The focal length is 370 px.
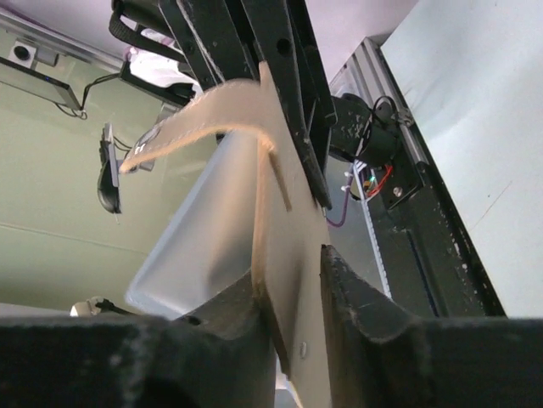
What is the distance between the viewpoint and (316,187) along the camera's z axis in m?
0.17

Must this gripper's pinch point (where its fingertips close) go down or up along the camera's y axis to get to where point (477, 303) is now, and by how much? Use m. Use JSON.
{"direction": "down", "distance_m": 0.093}

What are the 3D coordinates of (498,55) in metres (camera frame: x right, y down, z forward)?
(0.295, -0.193, 0.447)

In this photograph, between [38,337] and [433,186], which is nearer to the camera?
[38,337]

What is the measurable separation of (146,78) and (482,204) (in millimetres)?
470

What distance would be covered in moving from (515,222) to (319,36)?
0.56 metres

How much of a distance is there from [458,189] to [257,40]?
37.2 centimetres

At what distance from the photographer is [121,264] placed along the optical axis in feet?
5.73

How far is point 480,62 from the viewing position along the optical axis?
470mm

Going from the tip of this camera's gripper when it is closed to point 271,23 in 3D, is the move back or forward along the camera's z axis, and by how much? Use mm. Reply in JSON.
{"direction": "forward", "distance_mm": 24}

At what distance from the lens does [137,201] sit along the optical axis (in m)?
1.49

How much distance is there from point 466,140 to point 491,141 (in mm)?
36

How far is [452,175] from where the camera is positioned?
0.46 meters

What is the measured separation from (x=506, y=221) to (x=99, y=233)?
155.0cm

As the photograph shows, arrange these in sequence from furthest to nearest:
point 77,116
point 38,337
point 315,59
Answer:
point 77,116 → point 315,59 → point 38,337

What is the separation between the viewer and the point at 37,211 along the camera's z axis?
4.777 feet

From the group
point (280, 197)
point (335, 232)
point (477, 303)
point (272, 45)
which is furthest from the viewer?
point (335, 232)

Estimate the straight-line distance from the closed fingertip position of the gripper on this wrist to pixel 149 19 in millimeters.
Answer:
223

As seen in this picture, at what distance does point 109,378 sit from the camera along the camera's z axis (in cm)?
3.2

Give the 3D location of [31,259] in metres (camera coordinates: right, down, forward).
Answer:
(-1.031, 0.240, 1.656)

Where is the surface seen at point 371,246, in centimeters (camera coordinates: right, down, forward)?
(15.7, 6.6, 56.2)

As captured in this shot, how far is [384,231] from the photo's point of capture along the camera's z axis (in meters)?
0.54

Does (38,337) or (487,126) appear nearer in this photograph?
(38,337)

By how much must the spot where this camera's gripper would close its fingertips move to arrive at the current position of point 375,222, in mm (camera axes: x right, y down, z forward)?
(153, 11, 419)

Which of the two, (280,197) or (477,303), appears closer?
(280,197)

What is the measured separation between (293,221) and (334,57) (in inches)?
29.53

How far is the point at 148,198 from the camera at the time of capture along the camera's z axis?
1492 mm
